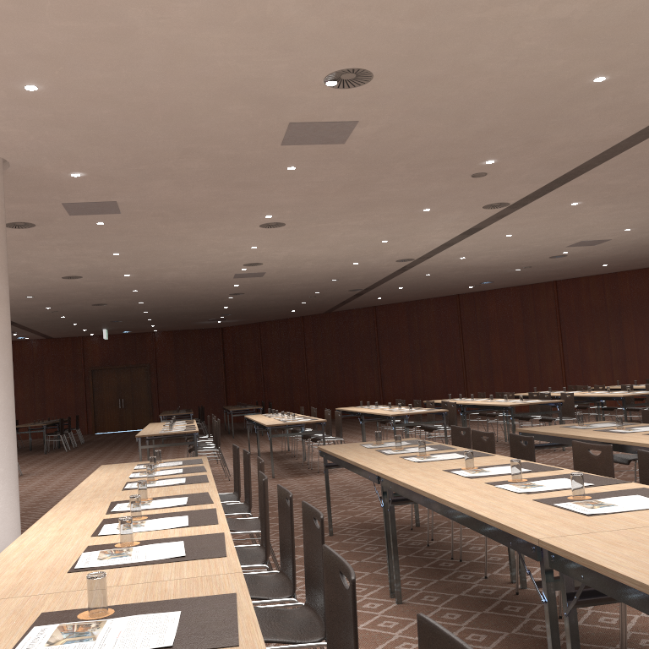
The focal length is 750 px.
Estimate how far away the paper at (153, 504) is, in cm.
414.7
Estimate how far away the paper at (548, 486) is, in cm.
378.6
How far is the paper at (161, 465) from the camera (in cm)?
637.1
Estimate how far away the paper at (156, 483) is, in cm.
510.0
